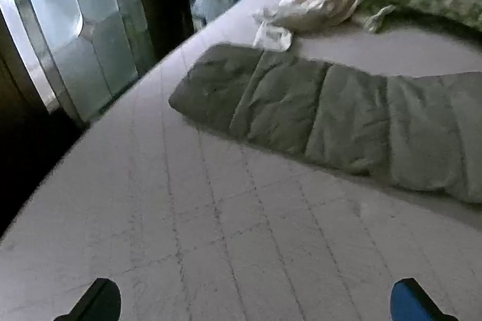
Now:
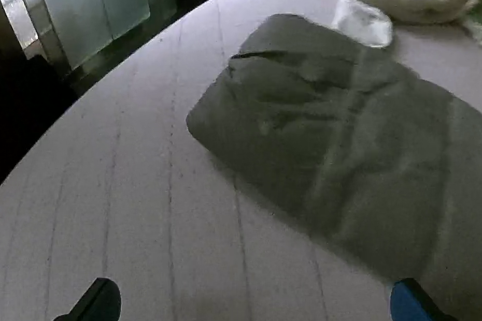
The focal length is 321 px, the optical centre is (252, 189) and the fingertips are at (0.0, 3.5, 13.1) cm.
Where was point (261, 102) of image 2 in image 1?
[204, 84]
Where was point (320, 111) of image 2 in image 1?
[237, 82]
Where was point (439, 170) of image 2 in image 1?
[313, 97]
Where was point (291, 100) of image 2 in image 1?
[220, 80]
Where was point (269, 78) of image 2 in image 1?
[207, 73]
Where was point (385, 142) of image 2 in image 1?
[273, 91]
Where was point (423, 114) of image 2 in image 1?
[304, 74]
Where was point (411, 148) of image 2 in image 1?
[291, 90]
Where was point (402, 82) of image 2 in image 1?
[289, 61]
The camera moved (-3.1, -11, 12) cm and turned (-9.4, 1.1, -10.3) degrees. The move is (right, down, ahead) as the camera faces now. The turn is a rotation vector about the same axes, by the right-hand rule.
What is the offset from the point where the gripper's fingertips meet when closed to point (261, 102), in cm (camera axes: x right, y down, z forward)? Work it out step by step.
In image 1: (204, 84)
Lens distortion: too large to triangulate
Depth by eye ≈ 14.4 cm
Right of the camera = (x - centre x) · depth / focal length = (261 - 252) · 14.4 / 321 = 0.4 cm
Down from the camera = (y - centre y) · depth / focal length = (102 - 189) · 14.4 / 321 = -3.9 cm
From the fingertips = (right, down, depth) - fingertips = (0.4, -3.9, 14.4) - (0.0, 3.5, 13.1) = (0.4, -7.4, 1.3) cm
Between the fingers? no
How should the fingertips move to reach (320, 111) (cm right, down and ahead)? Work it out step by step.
In image 1: (237, 82)
Lens distortion: too large to triangulate
Depth by eye ≈ 14.8 cm
Right of the camera ≈ 3.3 cm
Down from the camera ≈ -3.8 cm
From the fingertips = (right, down, depth) - fingertips = (3.3, -3.8, 14.8) - (0.0, 3.5, 13.1) = (3.3, -7.3, 1.7) cm
Between the fingers? no
